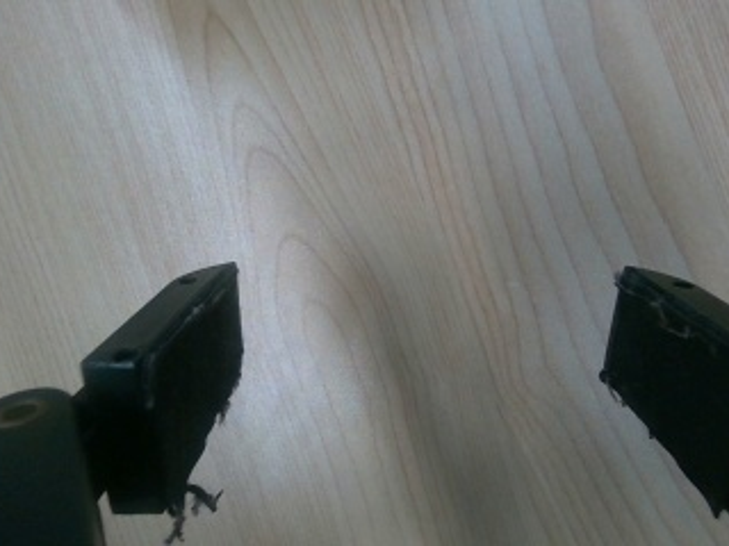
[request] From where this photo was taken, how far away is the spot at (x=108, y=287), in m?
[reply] 0.160 m
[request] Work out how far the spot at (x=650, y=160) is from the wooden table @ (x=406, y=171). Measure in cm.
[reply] 7.6 cm
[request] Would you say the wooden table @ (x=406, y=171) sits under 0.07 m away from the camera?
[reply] no
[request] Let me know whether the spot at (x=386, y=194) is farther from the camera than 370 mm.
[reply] no
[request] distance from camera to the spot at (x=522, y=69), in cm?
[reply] 15.3 cm
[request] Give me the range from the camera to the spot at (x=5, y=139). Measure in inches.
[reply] 6.4 in
